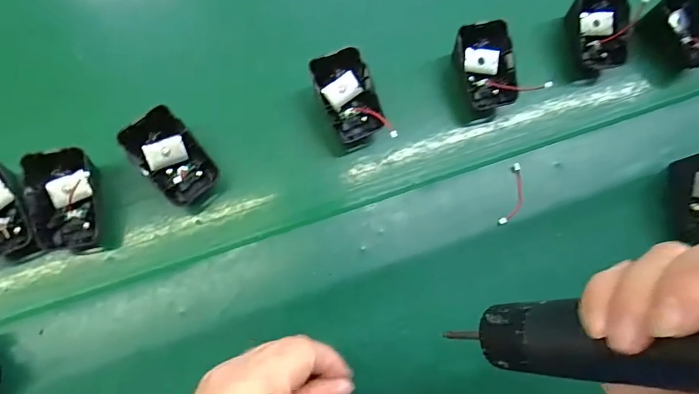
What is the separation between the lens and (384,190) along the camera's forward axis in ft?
1.214

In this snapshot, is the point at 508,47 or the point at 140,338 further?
the point at 508,47

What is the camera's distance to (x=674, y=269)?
16.1 centimetres

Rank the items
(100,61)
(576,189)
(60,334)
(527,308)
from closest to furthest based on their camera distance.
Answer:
(527,308), (60,334), (576,189), (100,61)

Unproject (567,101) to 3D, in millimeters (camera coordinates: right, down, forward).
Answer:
(189, -83, 395)

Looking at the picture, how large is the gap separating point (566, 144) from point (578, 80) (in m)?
0.069

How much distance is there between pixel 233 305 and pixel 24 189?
165 mm

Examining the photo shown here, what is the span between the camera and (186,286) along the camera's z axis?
12.93 inches

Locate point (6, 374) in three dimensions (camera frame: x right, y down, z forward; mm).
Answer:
(-239, 123, 311)

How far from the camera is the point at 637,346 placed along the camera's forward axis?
0.530 ft

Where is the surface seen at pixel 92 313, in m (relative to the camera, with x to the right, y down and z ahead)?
(-0.184, 0.083, 0.321)

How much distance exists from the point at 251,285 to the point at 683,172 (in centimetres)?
34.3

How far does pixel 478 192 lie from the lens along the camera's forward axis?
1.205ft

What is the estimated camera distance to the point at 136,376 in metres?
0.318

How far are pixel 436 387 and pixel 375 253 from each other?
0.353 feet

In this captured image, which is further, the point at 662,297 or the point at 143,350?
the point at 143,350

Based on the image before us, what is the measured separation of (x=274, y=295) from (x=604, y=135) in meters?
0.308

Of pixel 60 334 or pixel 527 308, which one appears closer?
pixel 527 308

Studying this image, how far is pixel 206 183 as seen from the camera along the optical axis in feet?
1.140

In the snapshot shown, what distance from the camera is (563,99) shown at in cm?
39.4

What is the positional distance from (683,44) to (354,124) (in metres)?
0.301

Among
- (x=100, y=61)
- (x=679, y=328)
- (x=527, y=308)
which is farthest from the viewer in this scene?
(x=100, y=61)

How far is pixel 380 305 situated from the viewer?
34.5cm
